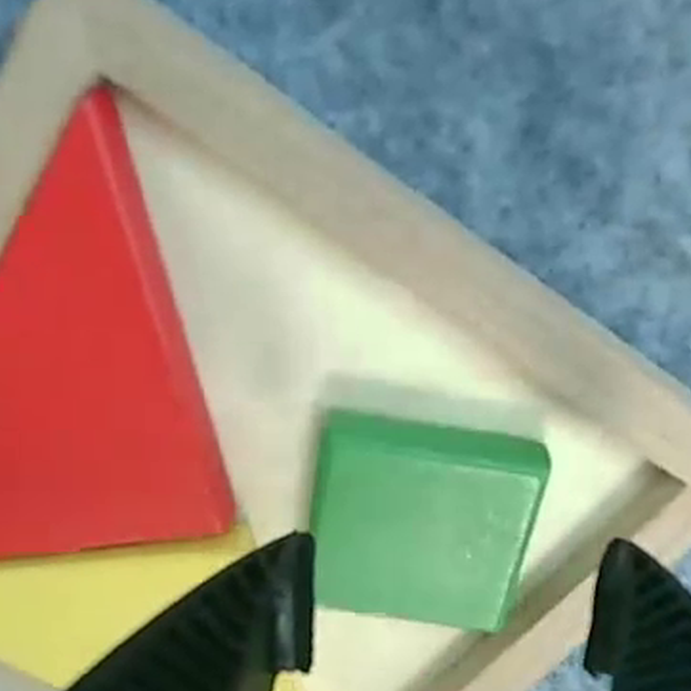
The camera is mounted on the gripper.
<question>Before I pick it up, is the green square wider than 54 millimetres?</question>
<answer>no</answer>
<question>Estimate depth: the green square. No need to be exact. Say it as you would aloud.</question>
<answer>one hundred thirty-five millimetres</answer>
